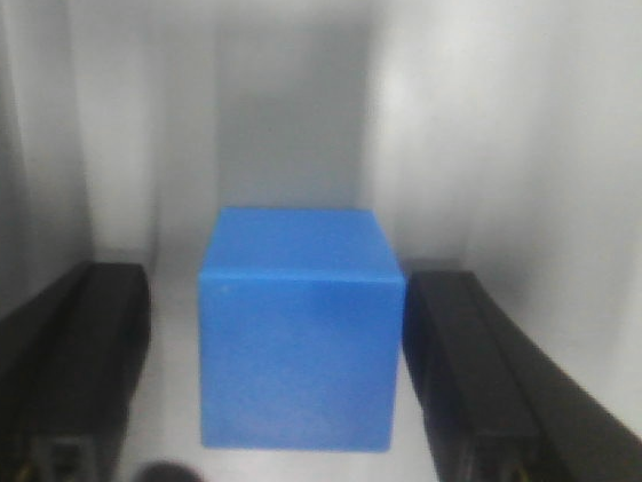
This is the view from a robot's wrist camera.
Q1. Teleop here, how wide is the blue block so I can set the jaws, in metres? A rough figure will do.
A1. 0.03 metres

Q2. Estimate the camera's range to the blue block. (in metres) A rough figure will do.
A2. 0.10 metres

